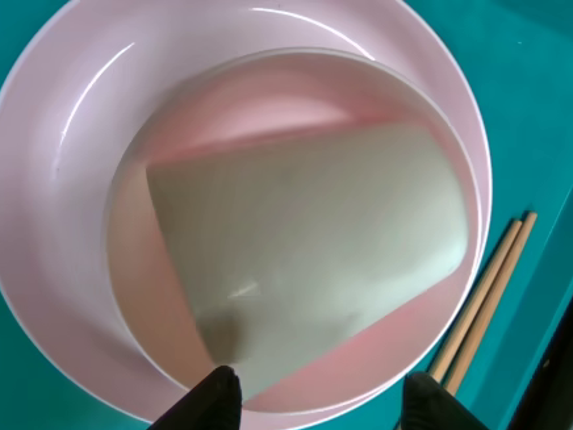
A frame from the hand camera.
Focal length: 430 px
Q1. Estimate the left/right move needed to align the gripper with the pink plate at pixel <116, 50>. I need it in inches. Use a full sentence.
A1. Seen from the wrist camera, the pink plate at pixel <116, 50> is offset from the fingertips by 2.7 inches to the left.

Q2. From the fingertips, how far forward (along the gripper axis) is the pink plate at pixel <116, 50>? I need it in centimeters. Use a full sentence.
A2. For the fingertips to be even with the pink plate at pixel <116, 50>, the arm must advance 8.4 centimeters.

